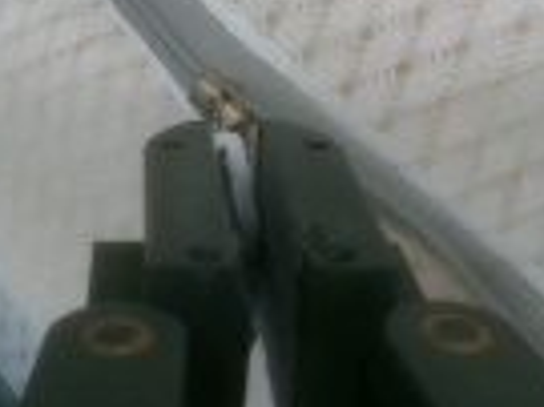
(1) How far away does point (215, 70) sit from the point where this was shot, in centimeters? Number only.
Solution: 16.0
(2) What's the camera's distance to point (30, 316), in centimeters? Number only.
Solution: 17.4
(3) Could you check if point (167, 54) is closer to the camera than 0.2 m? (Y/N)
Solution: Y
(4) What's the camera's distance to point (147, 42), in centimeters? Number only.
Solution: 16.4
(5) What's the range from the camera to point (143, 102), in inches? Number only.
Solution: 6.5
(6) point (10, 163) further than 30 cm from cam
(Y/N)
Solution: N
